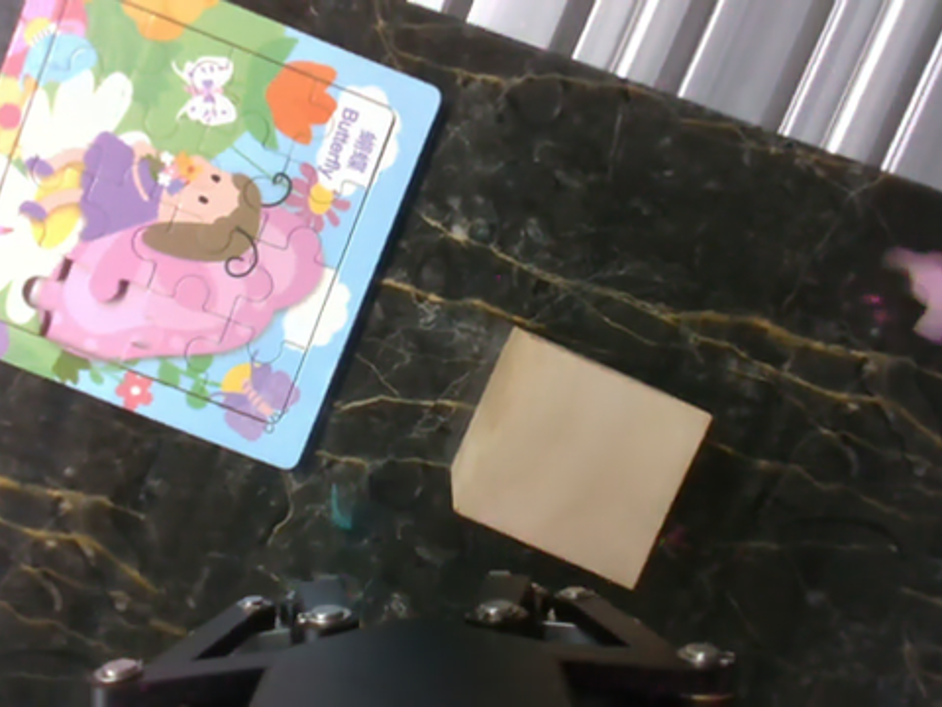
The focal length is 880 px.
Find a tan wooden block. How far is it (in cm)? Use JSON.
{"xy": [581, 442], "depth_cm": 26.6}
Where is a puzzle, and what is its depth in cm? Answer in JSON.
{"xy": [197, 150], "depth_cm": 31.6}
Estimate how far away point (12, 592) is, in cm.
33.4
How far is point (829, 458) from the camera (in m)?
0.326
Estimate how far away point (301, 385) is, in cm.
32.3
